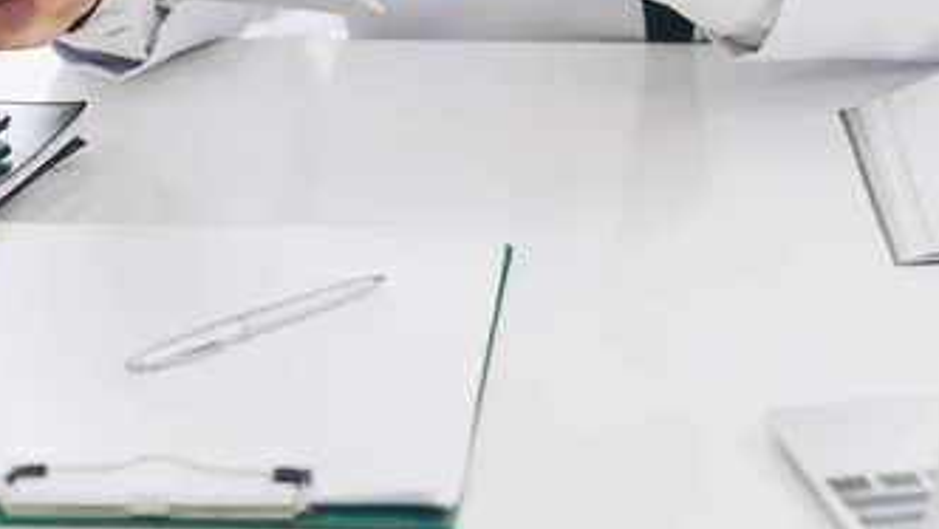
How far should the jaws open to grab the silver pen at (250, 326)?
0.4 inches
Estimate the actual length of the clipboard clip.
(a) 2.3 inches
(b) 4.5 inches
b
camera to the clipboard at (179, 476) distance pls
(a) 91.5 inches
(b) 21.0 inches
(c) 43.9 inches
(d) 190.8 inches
c
